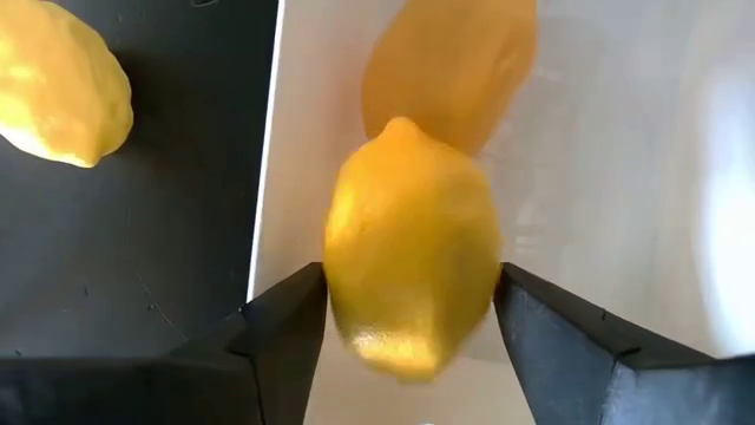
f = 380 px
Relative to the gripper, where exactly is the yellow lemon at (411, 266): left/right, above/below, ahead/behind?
Left by 0.3cm; up by 1.5cm; back by 1.8cm

